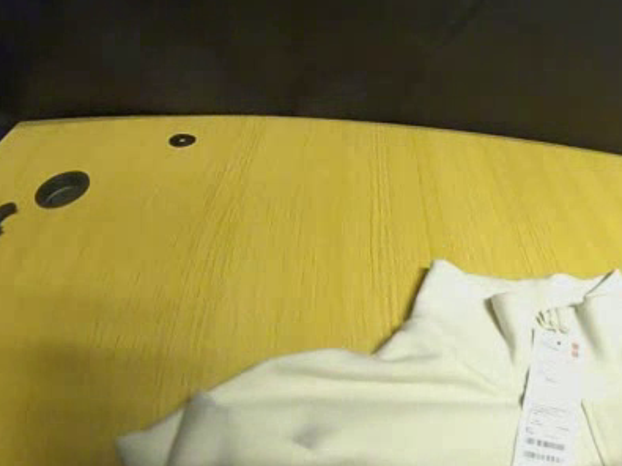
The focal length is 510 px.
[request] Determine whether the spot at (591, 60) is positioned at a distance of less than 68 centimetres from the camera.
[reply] Yep.
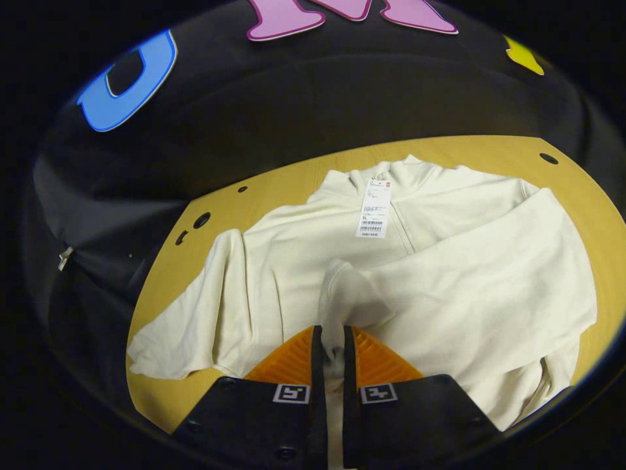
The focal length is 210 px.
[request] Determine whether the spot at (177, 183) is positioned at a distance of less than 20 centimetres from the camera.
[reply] Nope.
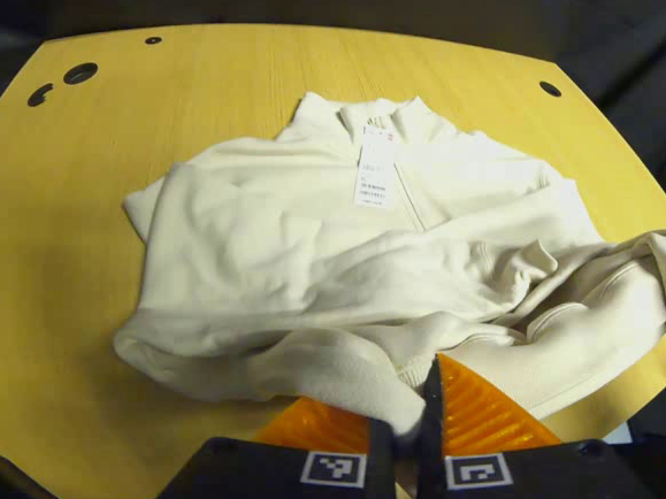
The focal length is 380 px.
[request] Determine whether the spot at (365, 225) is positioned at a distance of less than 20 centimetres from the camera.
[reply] Nope.
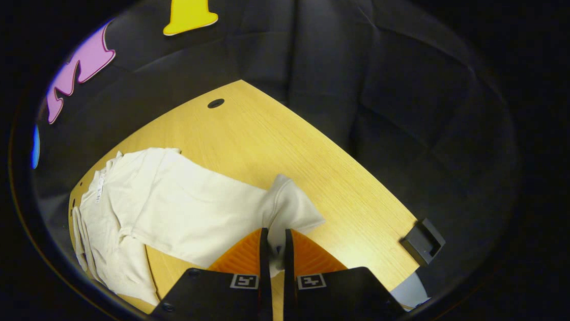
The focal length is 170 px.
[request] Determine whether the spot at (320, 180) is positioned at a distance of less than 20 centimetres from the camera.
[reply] Nope.
